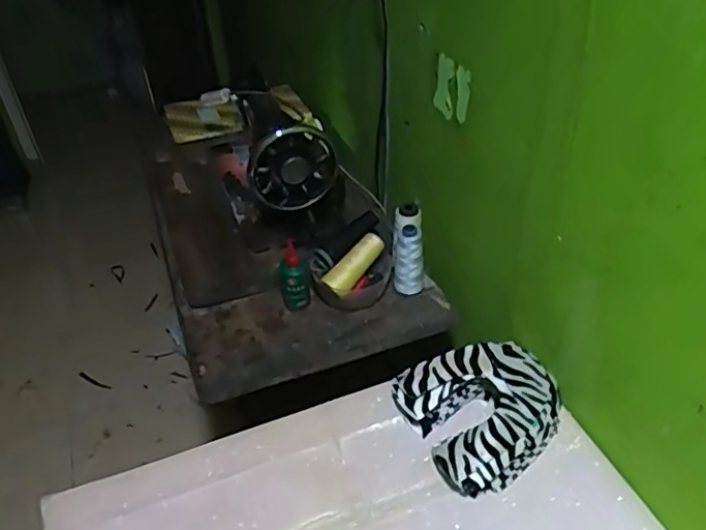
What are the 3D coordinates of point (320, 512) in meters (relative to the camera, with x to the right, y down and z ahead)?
(-0.036, 0.276, 0.681)

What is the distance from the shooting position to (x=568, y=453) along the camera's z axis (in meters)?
0.73

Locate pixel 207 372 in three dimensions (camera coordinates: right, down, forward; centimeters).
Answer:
(-21.1, 15.5, 88.3)

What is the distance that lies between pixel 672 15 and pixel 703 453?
40.1 cm

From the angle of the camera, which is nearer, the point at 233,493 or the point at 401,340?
the point at 233,493

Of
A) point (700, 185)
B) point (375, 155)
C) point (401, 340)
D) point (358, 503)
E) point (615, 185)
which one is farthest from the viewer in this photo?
point (375, 155)

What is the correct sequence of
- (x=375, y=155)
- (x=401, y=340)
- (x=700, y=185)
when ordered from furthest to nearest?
1. (x=375, y=155)
2. (x=401, y=340)
3. (x=700, y=185)

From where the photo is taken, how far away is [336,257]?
958mm

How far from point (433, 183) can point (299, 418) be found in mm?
558

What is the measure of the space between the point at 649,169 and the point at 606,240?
0.327 feet

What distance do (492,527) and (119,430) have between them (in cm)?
140.4

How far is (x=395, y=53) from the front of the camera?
3.358 ft

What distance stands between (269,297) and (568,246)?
456 millimetres

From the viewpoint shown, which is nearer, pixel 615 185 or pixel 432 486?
pixel 615 185

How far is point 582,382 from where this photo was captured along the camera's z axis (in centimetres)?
73.4

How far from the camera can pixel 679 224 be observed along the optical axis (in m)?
0.54

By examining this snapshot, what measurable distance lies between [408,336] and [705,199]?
48.7 centimetres

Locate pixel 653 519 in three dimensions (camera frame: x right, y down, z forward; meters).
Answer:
(0.327, 0.276, 0.664)

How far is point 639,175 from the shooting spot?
1.927ft

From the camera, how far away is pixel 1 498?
166.9cm

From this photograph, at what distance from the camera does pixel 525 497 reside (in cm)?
68.7

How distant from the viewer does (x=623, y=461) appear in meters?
0.69

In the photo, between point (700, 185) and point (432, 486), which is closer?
point (700, 185)
